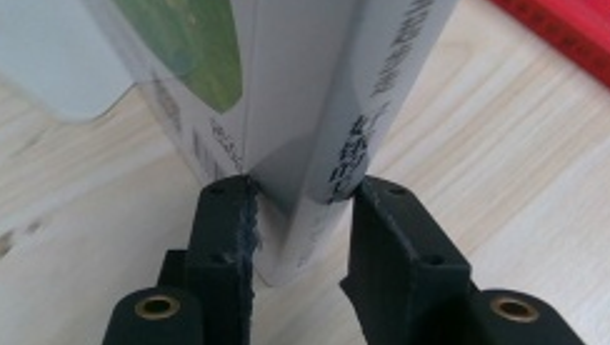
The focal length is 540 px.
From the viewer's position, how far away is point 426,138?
0.16 m

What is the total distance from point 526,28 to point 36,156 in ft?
0.52

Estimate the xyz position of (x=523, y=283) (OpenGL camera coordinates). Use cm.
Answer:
(5.6, -2.9, -14.5)

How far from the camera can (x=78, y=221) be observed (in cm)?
13.4

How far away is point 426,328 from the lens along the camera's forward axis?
76 mm

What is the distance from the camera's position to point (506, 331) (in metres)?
0.07

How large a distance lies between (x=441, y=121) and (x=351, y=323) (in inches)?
2.66

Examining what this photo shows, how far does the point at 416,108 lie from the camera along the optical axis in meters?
0.17

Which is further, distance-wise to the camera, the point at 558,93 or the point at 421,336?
the point at 558,93

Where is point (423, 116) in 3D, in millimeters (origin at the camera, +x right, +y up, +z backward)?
(35, 17, -165)

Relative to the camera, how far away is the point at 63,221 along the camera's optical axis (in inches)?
5.25

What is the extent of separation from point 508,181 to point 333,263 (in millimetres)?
58

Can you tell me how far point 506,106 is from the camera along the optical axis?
0.17m

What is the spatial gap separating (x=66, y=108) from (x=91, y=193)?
2.8 centimetres

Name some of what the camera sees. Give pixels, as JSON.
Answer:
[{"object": "white book", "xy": [313, 46]}]

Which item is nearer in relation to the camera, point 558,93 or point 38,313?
point 38,313

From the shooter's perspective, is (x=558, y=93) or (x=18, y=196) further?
(x=558, y=93)

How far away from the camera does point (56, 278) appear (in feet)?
0.41
